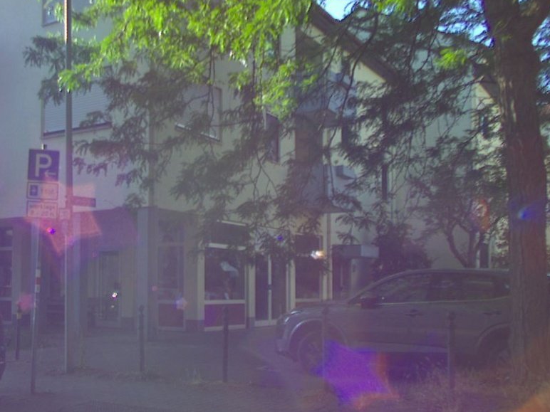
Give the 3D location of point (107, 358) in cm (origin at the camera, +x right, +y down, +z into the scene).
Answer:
(-307, 275, 1278)

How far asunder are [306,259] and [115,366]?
12.8ft

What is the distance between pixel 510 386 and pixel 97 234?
1150cm

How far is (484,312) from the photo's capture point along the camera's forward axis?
33.3 feet

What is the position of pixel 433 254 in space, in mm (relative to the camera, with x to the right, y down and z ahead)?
(6109, 1934, 30506)

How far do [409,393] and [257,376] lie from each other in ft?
8.13

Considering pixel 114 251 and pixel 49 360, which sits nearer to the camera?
pixel 49 360

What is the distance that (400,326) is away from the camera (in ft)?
34.6

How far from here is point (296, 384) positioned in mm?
10172

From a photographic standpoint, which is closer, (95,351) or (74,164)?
(74,164)

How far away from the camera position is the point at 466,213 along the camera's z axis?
26316mm

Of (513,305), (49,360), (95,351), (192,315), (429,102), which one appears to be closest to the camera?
(513,305)

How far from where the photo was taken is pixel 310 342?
11.0 metres

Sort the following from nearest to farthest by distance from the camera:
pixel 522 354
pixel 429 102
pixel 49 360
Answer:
pixel 522 354, pixel 49 360, pixel 429 102

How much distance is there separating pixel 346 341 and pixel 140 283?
584 centimetres

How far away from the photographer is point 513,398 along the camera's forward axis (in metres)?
8.47

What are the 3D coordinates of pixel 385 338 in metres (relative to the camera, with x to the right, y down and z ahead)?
(1.52, 1.84, 10.60)

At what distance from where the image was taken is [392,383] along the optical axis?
1071cm

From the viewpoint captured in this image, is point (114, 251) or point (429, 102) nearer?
point (429, 102)

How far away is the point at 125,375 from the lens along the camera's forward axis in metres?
10.5

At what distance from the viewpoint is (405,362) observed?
10.5 meters

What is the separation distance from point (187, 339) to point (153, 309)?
1.55 metres

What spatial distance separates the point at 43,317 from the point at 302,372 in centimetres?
759
